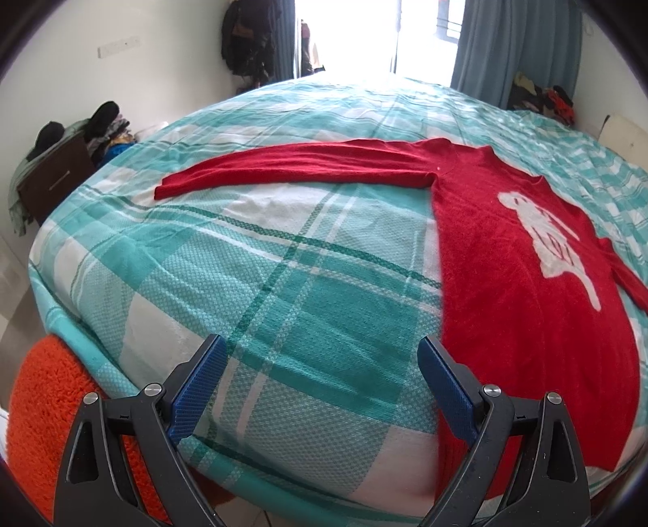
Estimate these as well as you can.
### Point to the teal plaid bedspread, then give the depth in cm.
251,260, 16.5 cm

### Can you see whether pixel 156,410 or pixel 337,444 is farther from the camera?
Pixel 337,444

### Find the depth of the red sweater at pixel 523,276. I need it in cm.
Around 15.4 cm

